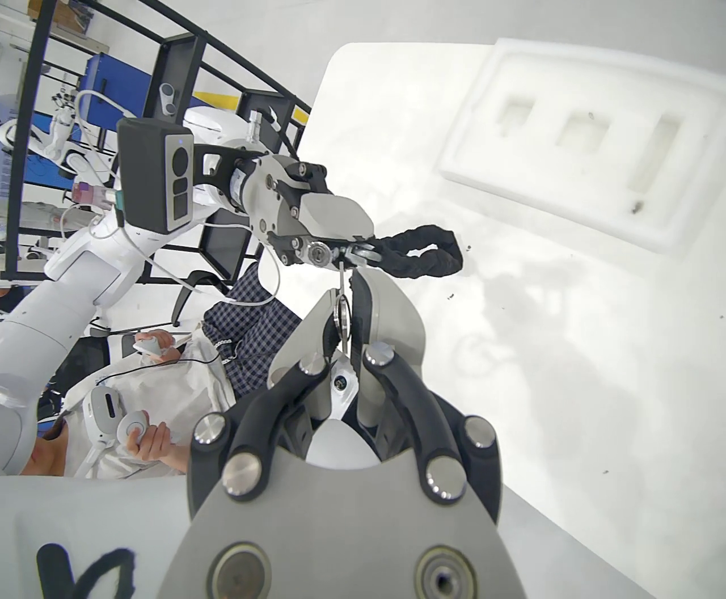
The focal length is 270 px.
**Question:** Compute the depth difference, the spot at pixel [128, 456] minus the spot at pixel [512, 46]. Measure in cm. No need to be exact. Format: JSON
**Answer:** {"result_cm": 27}

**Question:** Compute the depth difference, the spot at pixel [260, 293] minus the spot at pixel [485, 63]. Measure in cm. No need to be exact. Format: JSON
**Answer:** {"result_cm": 45}

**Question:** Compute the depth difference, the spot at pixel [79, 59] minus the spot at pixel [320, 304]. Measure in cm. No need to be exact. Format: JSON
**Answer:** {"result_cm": 297}

